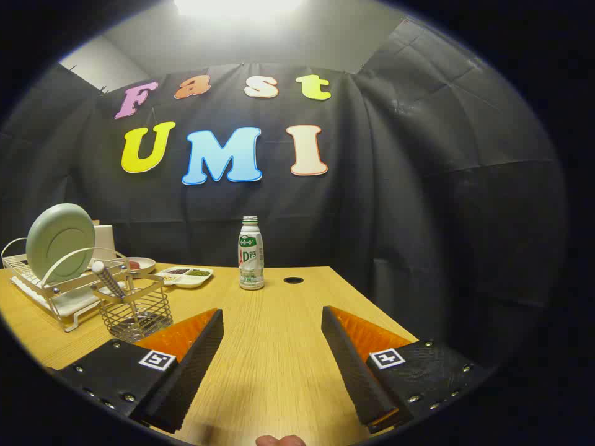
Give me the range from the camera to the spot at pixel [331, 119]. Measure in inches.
35.1 in

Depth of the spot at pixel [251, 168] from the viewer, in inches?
31.8 in

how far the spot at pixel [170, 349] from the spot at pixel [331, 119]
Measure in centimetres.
108.8 cm

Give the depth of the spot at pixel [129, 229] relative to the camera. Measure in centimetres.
69.0 cm

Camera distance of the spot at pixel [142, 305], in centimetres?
27.0 cm

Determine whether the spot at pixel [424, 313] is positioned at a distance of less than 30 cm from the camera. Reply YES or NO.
NO

